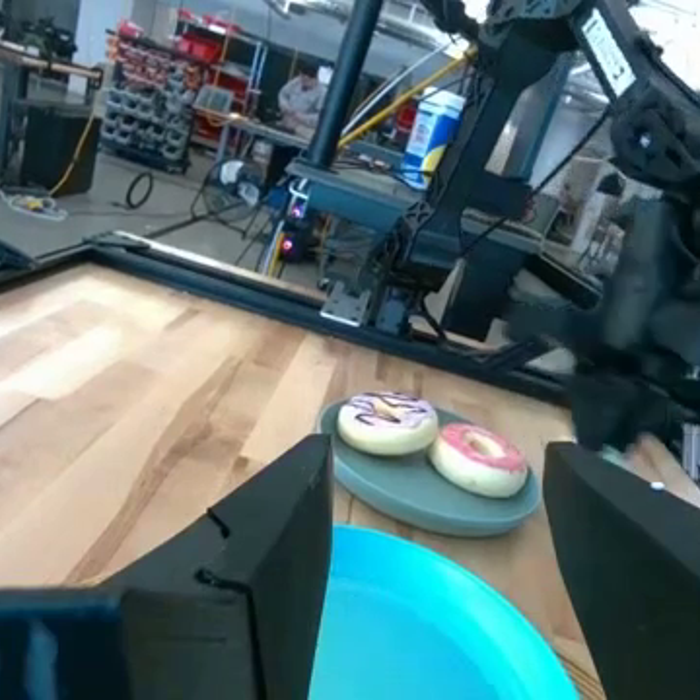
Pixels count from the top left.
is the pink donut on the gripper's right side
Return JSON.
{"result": true}

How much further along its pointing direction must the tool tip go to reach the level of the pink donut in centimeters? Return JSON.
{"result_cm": 33.3}

